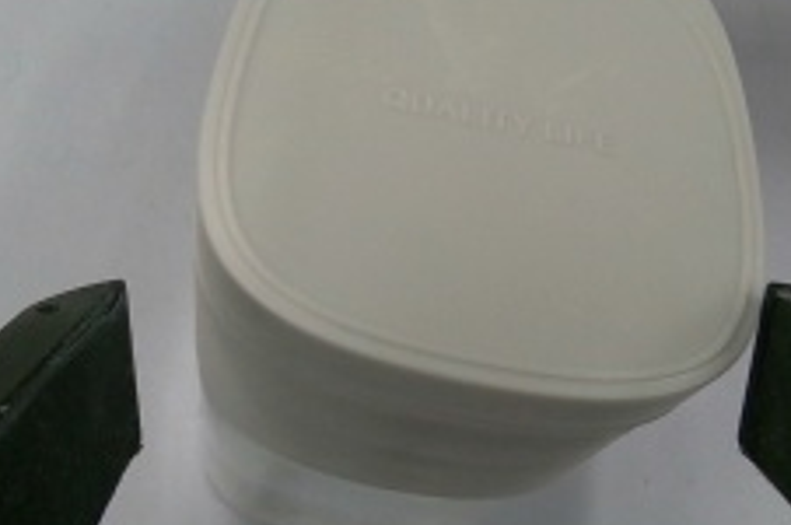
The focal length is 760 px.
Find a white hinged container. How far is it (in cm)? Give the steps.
Position in the image: (481, 197)
Edge pixels: (201, 218), (757, 218)
Span in the image = 757 - 201 = 556 px
Physical span ≈ 6.9 cm
Depth = focal length * physical span / span in the image = 760 * 6.9 / 556 = 9.4 cm
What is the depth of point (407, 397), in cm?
9.3
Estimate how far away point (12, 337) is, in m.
0.085
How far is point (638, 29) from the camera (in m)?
0.116
